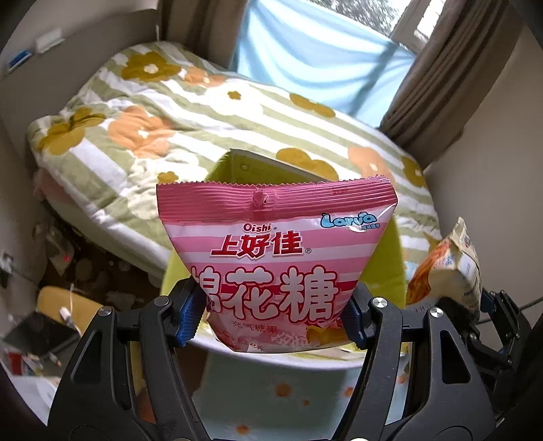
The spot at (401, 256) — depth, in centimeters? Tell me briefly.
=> About 28.8 centimeters from the camera.
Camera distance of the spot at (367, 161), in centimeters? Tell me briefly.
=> The spot at (367, 161) sits about 95.5 centimeters away.
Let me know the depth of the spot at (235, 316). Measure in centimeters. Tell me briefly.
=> Around 8.2 centimeters.
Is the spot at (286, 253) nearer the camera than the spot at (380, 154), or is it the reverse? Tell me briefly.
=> Should be the spot at (286, 253).
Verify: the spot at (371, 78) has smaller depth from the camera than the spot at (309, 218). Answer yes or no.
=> no
